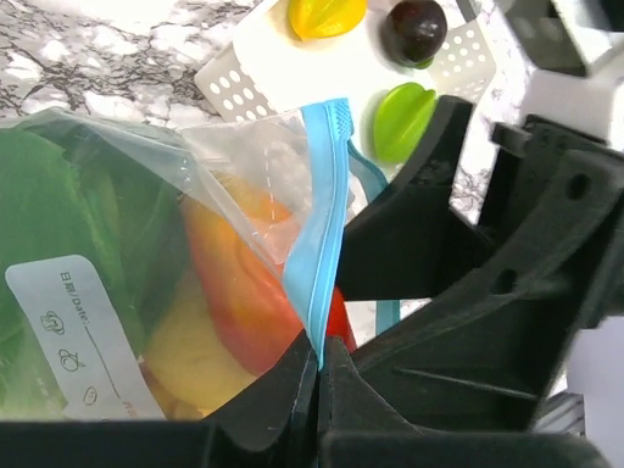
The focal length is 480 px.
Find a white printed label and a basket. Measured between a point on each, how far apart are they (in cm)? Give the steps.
White printed label: at (61, 295), depth ≈ 14.5 cm
Basket: at (278, 76), depth ≈ 42.4 cm
Difference across the image ≈ 19.3 cm
Depth difference = 42.4 - 14.5 = 27.9 cm
Distance = √(difference across the image² + depth difference²) = √(19.3² + 27.9²) = 33.9 cm
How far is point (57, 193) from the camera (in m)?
0.151
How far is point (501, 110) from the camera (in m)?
0.692
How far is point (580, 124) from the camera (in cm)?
16.2
